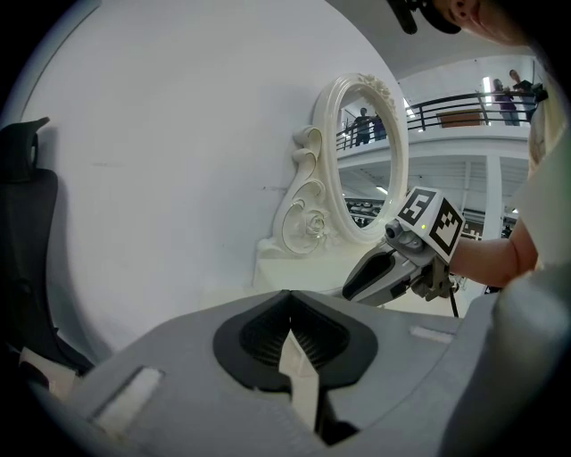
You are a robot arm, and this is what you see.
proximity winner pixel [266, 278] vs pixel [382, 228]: Pixel [266, 278].
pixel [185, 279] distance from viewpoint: 25.7 cm.
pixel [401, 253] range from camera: 15.4 cm.
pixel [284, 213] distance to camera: 29.4 cm.
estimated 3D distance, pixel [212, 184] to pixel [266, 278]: 21.9 cm.
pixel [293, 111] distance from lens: 29.7 cm.
